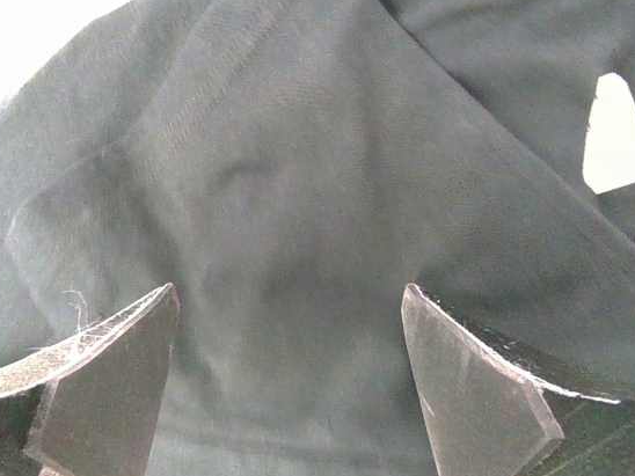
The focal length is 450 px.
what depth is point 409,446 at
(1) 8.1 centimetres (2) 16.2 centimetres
(2)
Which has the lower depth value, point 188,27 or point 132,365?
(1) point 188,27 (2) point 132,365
(2)
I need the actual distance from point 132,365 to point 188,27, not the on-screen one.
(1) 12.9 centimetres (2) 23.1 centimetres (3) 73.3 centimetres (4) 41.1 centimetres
(1)
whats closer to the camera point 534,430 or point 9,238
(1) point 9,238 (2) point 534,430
(2)
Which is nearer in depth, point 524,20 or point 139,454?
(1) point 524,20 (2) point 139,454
(2)
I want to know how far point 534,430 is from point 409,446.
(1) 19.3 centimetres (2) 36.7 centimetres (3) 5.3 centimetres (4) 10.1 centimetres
(4)
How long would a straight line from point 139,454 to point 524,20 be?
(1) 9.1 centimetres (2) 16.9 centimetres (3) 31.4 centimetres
(2)
